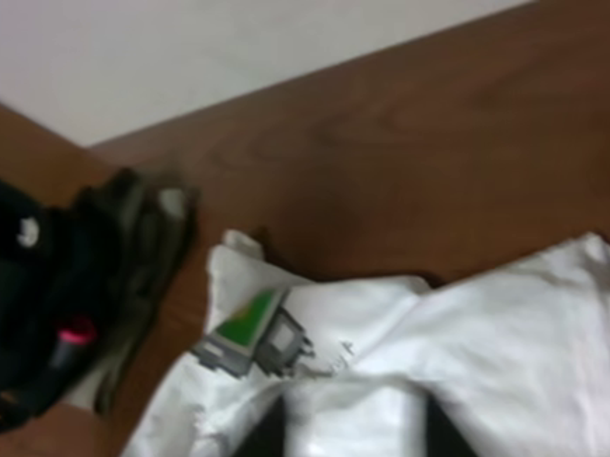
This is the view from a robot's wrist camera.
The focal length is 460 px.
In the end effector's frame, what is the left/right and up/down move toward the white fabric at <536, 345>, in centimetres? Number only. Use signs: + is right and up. [10.3, -8.8]
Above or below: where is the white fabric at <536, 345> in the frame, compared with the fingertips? above
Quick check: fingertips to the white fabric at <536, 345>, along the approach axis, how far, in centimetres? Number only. 14.5
